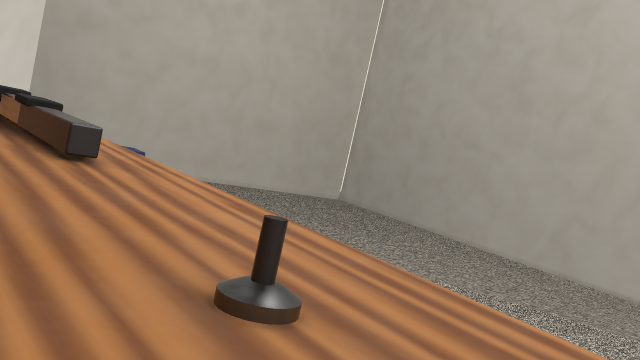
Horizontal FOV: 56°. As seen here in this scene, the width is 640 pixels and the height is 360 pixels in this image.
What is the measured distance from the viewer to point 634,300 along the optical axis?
5.624 metres

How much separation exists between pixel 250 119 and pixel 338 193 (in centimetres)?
191.6

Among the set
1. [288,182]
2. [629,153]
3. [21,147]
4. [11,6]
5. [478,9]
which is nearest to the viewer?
[21,147]

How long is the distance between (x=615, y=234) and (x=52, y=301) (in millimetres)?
6402

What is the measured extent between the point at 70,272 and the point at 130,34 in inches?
275.55

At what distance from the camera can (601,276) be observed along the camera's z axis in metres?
5.887

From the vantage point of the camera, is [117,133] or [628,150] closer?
[628,150]

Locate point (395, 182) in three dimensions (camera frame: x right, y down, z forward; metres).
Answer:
(1.025, 0.034, 8.191)

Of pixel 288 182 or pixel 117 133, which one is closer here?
pixel 117 133

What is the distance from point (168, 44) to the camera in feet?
22.858

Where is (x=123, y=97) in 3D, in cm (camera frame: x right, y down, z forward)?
(-220.6, -92.6, 677.5)

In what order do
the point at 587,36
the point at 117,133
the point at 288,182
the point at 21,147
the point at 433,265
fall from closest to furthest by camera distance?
the point at 21,147 → the point at 433,265 → the point at 587,36 → the point at 117,133 → the point at 288,182

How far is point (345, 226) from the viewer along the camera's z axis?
6.423 meters

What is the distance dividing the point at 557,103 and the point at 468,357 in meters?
6.822

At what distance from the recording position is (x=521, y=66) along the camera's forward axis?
270.94 inches

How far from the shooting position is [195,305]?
0.603ft

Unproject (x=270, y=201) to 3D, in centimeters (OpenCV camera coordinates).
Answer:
(-58.2, 25.3, 709.4)

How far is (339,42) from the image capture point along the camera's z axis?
843.5 cm

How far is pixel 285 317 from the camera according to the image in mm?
184

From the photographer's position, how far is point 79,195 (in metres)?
0.317

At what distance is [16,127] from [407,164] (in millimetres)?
7612

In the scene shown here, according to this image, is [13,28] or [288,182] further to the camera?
[288,182]

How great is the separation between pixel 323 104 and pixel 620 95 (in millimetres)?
3860
